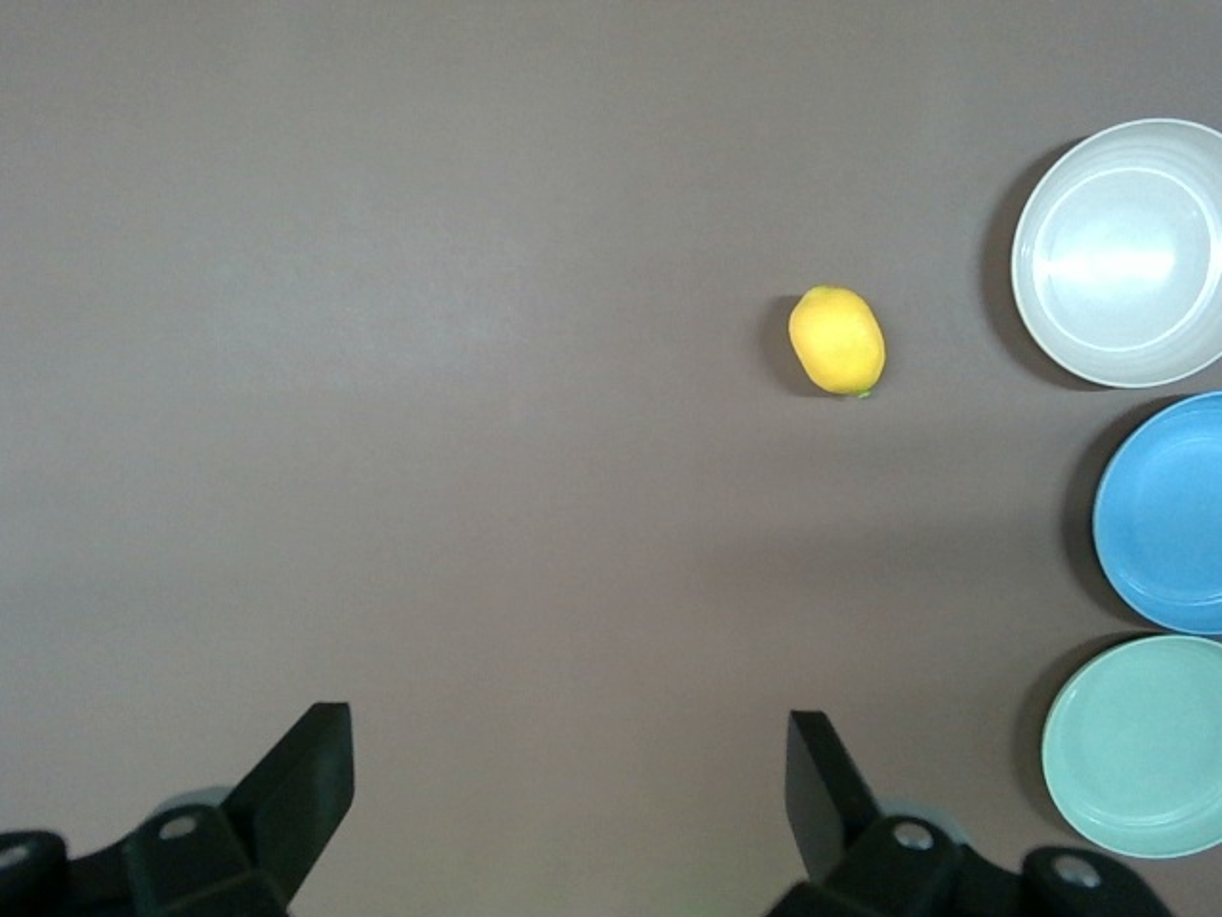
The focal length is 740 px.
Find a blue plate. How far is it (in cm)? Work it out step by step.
Position in the image: (1169, 514)
Endpoints: (1157, 413), (1157, 623)
Span in the image = 623 - 413 = 210 px
Actual span ~ 17.3 cm
Depth = focal length * actual span / span in the image = 740 * 17.3 / 210 = 61.0 cm
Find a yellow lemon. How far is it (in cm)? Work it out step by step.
Position in the image: (837, 342)
Endpoints: (812, 287), (865, 395)
Span in the image = sqrt((865 - 812)**2 + (395 - 287)**2) = 120 px
Actual span ~ 9.1 cm
Depth = focal length * actual span / span in the image = 740 * 9.1 / 120 = 56.1 cm
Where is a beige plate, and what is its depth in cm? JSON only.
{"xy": [1123, 253], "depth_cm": 57.2}
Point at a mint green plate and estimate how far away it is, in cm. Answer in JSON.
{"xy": [1142, 746], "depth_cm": 62.5}
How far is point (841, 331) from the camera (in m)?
0.536
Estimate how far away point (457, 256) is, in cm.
59.4
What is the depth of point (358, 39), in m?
0.573
